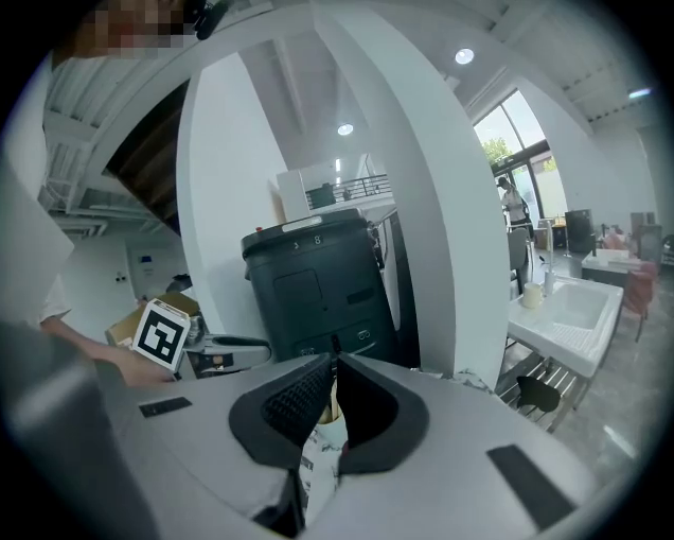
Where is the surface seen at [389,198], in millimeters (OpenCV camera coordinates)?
(2034, -2760, 5753)

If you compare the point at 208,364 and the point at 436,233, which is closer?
the point at 208,364

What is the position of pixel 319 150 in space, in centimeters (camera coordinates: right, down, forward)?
(-59.2, -407.2, 468.6)

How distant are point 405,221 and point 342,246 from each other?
0.241m

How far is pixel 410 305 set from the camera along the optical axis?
0.893 metres

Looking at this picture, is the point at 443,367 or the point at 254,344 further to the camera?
the point at 443,367

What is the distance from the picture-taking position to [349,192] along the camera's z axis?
5.573 metres

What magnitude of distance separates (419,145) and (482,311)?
1.416ft

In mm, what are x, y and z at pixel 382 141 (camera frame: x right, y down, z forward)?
(152, -435, 447)

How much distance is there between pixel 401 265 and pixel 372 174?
19.109 ft

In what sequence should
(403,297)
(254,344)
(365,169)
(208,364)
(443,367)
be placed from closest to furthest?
(208,364), (254,344), (443,367), (403,297), (365,169)

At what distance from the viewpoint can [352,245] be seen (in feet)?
2.000

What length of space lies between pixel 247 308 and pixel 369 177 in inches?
242.22

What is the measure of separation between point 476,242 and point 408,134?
303mm

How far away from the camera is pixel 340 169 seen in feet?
17.034

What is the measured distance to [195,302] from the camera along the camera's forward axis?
84.5 centimetres

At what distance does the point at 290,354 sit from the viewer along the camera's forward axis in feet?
1.931

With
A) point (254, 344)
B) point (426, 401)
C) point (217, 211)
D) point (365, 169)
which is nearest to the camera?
point (426, 401)

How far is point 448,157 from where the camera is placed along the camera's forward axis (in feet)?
0.918

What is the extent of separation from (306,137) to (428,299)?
6125 millimetres

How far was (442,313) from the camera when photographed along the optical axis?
1.262ft

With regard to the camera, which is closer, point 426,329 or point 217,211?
point 426,329

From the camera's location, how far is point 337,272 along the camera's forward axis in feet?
1.959
